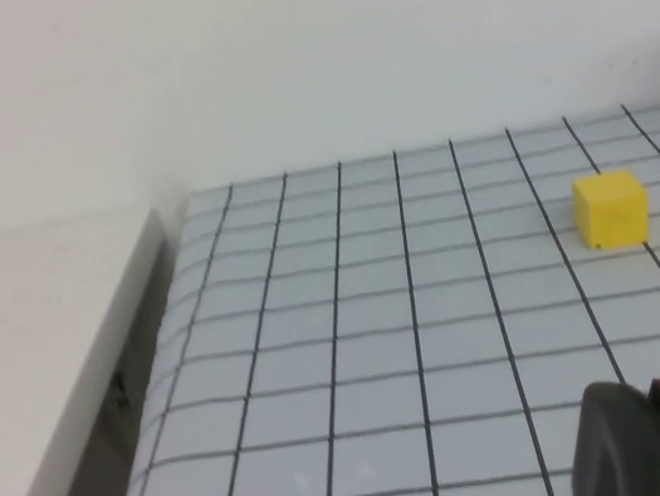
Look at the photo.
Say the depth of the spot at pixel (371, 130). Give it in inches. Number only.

25.5

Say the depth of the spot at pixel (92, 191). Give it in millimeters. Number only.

670

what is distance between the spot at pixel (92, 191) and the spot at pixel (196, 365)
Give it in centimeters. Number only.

27.8

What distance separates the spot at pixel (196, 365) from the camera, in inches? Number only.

17.8

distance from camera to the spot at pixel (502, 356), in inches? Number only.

15.8

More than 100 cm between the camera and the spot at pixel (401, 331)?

No

